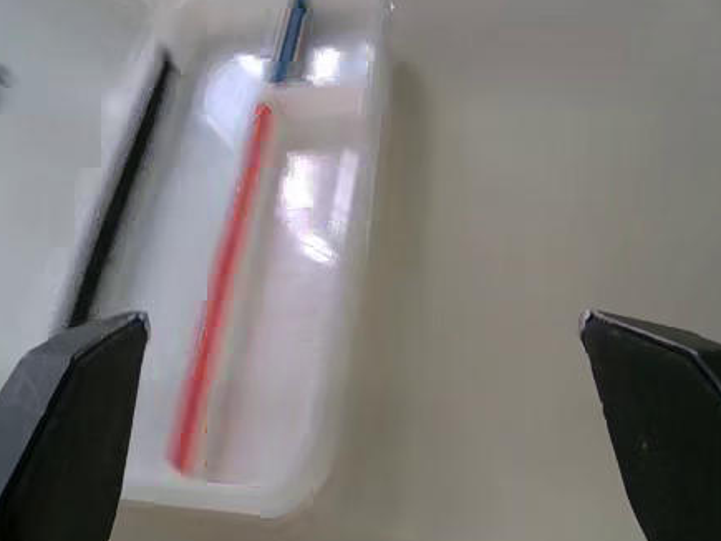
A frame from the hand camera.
Prompt: Depth of pixel (378, 193) from the viewer, in millimetres? Digits only.
Response: 226

Prompt: Out of pixel (110, 384) and pixel (378, 374), which one is the farther away?
Response: pixel (378, 374)

Prompt: In this picture, how far from the camera is pixel (370, 409), in millimetres? Digits only.
Response: 185

Prompt: Does pixel (335, 143) lie beyond 500 millimetres of the camera? True or false?
Response: False

Prompt: From the camera, how far is pixel (169, 63), in millimetres? Digits only.
Response: 252

Prompt: Let me know the depth of pixel (459, 145). [millimetres] Digits only.
Response: 233

